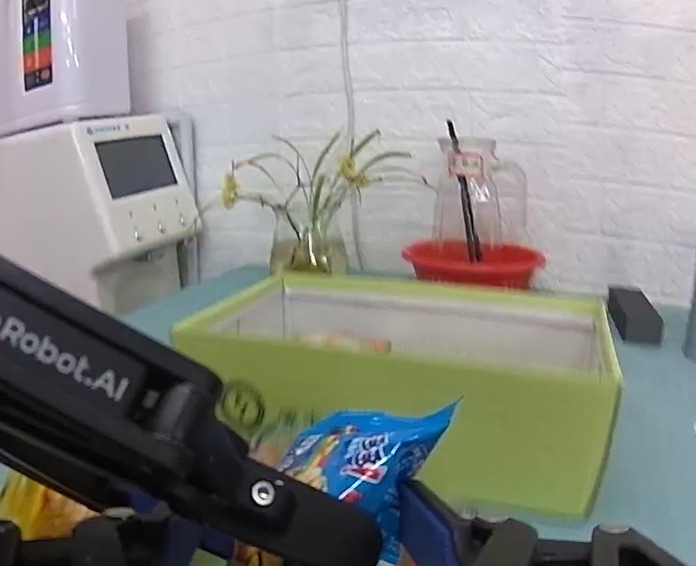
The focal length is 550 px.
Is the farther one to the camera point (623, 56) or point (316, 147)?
point (316, 147)

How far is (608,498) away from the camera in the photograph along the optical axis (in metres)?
0.304

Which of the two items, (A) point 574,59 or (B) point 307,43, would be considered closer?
(A) point 574,59

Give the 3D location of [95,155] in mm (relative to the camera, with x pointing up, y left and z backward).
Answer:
(199, 367, -754)

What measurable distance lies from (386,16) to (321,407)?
2.147ft

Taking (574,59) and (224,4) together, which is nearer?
(574,59)

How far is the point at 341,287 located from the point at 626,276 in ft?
1.574

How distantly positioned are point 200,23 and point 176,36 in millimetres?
57

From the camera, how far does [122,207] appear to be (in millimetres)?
785

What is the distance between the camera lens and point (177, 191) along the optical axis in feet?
2.967

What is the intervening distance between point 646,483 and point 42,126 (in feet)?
3.016

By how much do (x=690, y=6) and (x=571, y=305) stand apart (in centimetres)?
54.9

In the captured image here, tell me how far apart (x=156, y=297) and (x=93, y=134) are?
0.315 metres

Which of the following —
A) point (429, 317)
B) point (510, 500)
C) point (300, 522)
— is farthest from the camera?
point (429, 317)

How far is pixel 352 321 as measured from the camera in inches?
18.86

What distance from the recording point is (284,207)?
0.763m

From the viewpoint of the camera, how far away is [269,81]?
86.3 cm

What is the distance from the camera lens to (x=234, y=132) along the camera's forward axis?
0.908 m

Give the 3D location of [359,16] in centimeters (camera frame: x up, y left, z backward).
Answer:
(40.9, -2.6, -78.4)

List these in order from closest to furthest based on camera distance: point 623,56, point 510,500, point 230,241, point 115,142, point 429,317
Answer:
1. point 510,500
2. point 429,317
3. point 623,56
4. point 115,142
5. point 230,241

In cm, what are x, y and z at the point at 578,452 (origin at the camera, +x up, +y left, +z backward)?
(-8.7, -12.6, -27.3)

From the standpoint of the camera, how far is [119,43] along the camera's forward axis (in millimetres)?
824

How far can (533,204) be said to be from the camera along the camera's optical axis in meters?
0.762
